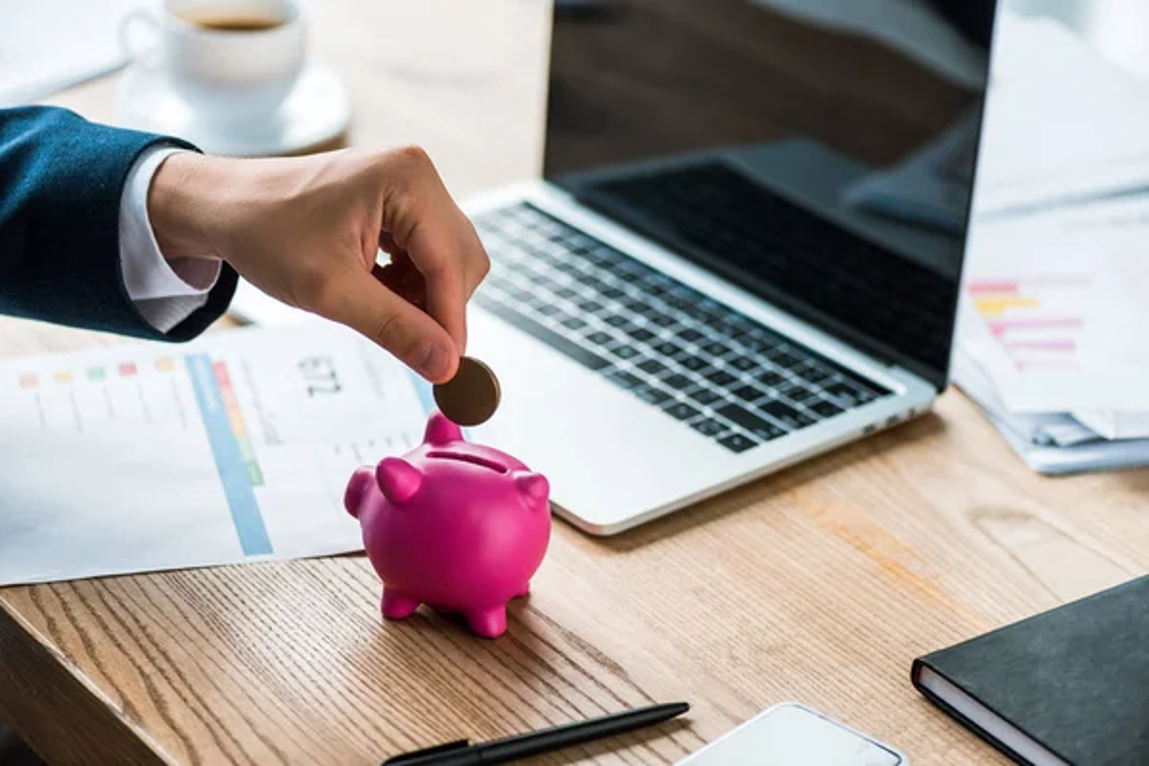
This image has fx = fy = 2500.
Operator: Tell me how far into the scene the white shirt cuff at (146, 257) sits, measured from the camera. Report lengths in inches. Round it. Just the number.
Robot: 43
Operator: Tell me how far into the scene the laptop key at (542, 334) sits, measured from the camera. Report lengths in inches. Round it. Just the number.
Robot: 48
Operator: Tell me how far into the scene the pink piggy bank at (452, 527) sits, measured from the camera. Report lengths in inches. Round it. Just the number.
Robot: 39
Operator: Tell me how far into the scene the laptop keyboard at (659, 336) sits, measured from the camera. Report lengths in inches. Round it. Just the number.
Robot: 48
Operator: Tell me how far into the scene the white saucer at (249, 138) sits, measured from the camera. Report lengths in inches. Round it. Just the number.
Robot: 54
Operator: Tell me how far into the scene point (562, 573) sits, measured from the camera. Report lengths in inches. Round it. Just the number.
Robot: 41
